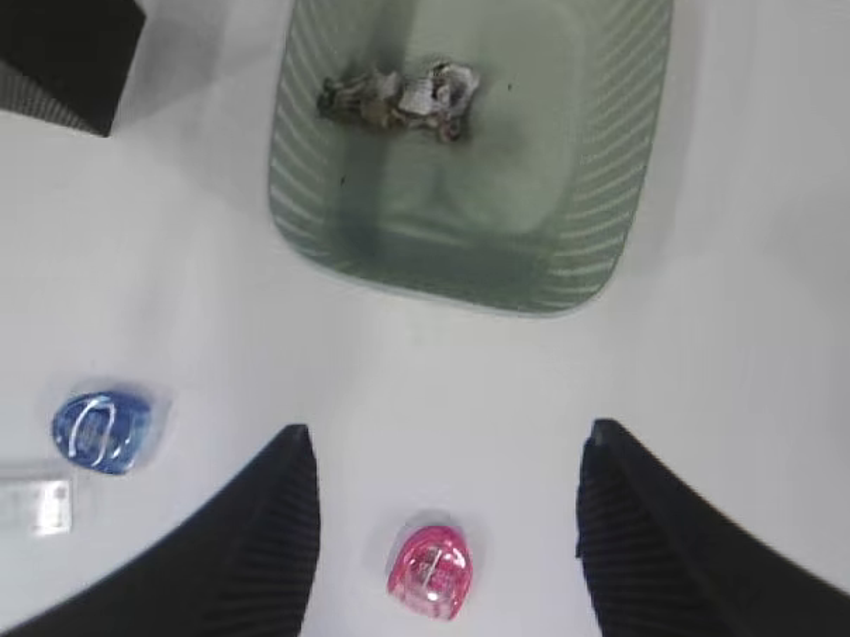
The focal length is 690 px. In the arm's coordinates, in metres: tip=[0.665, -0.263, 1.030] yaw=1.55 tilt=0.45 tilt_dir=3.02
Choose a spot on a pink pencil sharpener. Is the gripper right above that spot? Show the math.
Pink pencil sharpener: pixel (432, 571)
Going straight down, the gripper lands at: (414, 354)
Error right in the image ≈ 0.008 m
Error up in the image ≈ -0.103 m
Image right, in the arm's axes = (cos(yaw), sin(yaw)) = (cos(1.55), sin(1.55)) = (0.021, 1.000)
Image up, in the arm's axes = (-sin(yaw), cos(yaw)) = (-1.000, 0.021)
Move = error right × image right + error up × image up = 0.008 × (0.021, 1.000) + (-0.103) × (-1.000, 0.021) = (0.103, 0.006) m
Goal = tip + move = (0.665, -0.263) + (0.103, 0.006) = (0.768, -0.257) m
Length of the move = √(0.103² + 0.006²) = 0.103 m
Lined up (within 0.02 m)? 0.103 ≥ 0.02, so no
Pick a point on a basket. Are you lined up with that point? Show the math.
Basket: pixel (605, 225)
Going straight down, the gripper lands at: (414, 354)
Error right in the image ≈ 0.083 m
Error up in the image ≈ 0.061 m
Image right, in the arm's axes = (cos(yaw), sin(yaw)) = (cos(1.55), sin(1.55)) = (0.021, 1.000)
Image up, in the arm's axes = (-sin(yaw), cos(yaw)) = (-1.000, 0.021)
Move = error right × image right + error up × image up = 0.083 × (0.021, 1.000) + 0.061 × (-1.000, 0.021) = (-0.059, 0.084) m
Goal = tip + move = (0.665, -0.263) + (-0.059, 0.084) = (0.606, -0.179) m
Length of the move = √((-0.059)² + 0.084²) = 0.103 m
Lined up (within 0.02 m)? 0.103 ≥ 0.02, so no
